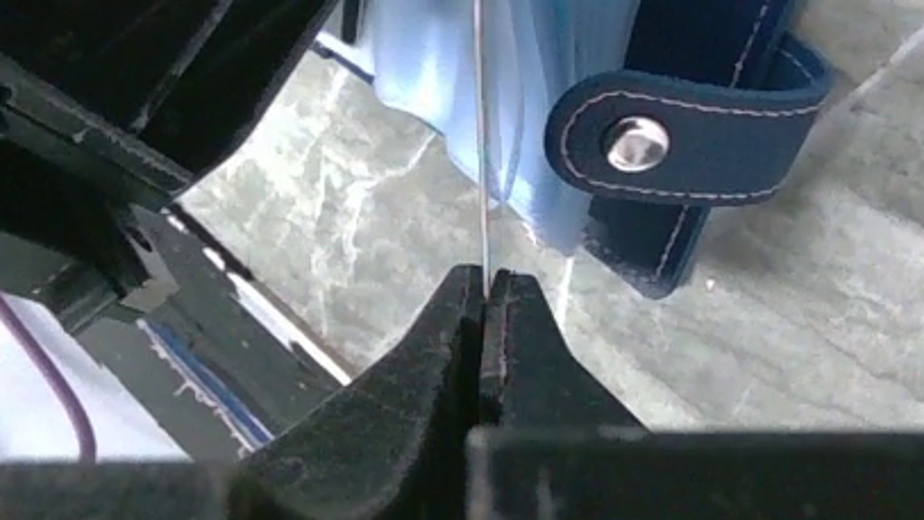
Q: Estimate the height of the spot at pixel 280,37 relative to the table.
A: 45 millimetres.
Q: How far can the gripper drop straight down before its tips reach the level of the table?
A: 53 millimetres.
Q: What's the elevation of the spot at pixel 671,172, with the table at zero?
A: 31 millimetres.
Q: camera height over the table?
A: 144 millimetres.
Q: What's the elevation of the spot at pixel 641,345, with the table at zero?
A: 0 millimetres.
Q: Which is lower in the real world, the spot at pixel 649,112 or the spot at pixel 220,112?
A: The spot at pixel 649,112.
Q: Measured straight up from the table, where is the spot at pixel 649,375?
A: 0 millimetres.
